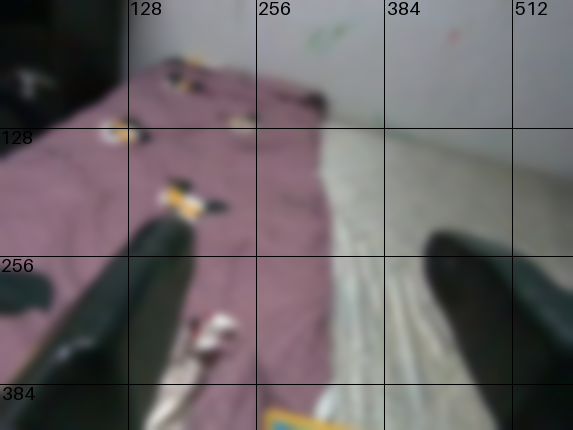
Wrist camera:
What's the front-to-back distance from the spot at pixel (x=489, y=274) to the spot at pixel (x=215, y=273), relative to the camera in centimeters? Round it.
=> 46
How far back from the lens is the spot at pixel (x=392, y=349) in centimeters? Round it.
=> 51
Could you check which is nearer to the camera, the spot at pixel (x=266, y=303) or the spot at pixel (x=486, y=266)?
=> spot at pixel (x=486, y=266)
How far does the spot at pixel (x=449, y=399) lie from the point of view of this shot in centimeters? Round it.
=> 46
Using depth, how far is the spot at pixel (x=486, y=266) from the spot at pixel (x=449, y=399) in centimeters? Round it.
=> 48
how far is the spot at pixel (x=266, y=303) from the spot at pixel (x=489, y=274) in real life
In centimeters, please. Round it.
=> 44
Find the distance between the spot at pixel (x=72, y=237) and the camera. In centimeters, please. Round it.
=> 52
